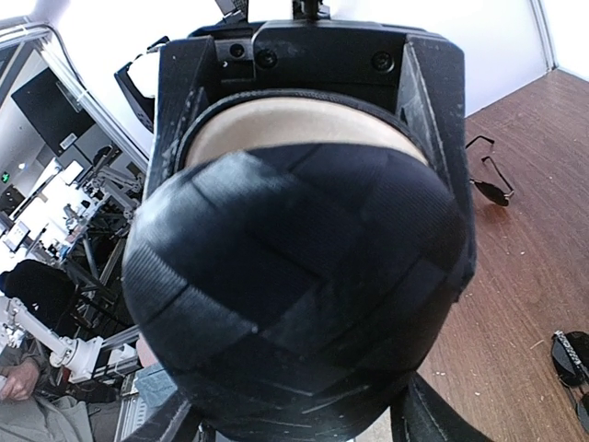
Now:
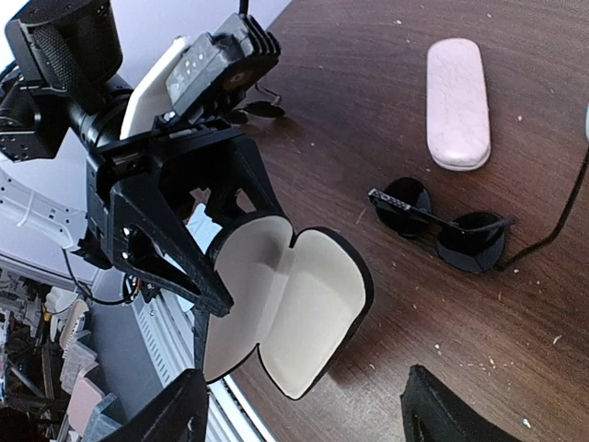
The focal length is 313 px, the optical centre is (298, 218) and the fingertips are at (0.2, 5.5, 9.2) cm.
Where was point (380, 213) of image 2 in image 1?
[554, 352]
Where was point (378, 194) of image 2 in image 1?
[562, 338]
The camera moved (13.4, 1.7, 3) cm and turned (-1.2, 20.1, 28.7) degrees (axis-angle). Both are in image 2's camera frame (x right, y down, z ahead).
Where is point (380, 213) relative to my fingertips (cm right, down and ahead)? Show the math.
Match in image 1: (554, 352)
Lens distortion: too large to triangulate
Depth by eye: about 29.7 cm
Right of the camera: about 7.9 cm
Down from the camera: about -0.6 cm
From the fingertips = (right, down, depth) - fingertips = (7.9, -0.6, 29.7) - (0.2, 5.5, 9.2) = (7.7, -6.1, 20.5) cm
Would closing now pinch that exact spot? no
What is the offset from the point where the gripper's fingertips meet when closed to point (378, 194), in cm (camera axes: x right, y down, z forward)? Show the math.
Match in image 1: (562, 338)
Lens distortion: too large to triangulate
Depth by eye: about 29.3 cm
Right of the camera: about 7.7 cm
Down from the camera: about -2.3 cm
From the fingertips = (right, down, depth) - fingertips = (7.7, -2.3, 29.3) - (0.2, 5.5, 9.2) = (7.5, -7.8, 20.1) cm
Would closing now pinch that exact spot? no
